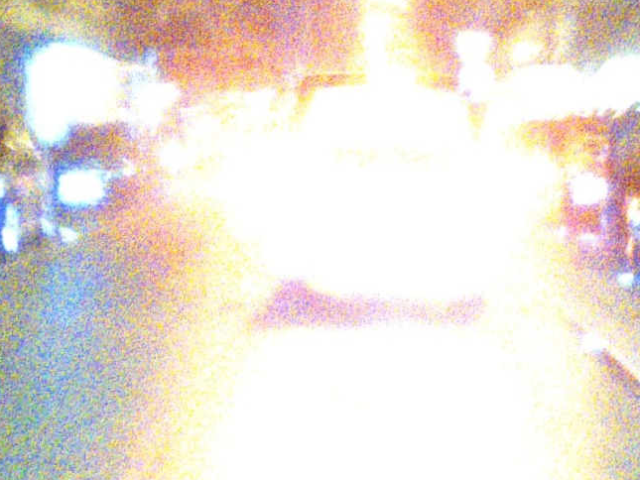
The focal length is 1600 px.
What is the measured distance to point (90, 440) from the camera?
7949 mm

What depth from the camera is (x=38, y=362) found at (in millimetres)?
10272

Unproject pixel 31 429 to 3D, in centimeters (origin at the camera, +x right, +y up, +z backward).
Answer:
(-143, -90, -817)

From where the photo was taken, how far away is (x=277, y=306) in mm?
13084

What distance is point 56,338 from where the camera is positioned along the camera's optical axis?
1152 centimetres

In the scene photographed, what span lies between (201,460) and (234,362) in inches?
127

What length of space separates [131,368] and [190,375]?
374 millimetres

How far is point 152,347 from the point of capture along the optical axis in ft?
36.4

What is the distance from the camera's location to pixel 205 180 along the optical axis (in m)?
40.4

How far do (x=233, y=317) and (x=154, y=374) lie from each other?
2776 mm

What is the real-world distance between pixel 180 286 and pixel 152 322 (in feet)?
9.97

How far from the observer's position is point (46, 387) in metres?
9.72

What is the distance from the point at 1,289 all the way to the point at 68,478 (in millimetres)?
7761

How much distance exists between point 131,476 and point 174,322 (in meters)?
4.67

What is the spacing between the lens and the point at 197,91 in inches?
2870

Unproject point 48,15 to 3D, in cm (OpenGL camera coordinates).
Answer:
(-662, 523, -3922)

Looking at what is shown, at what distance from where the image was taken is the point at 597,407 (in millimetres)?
8991

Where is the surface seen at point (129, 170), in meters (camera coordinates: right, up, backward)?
(-3.20, 1.13, -27.24)
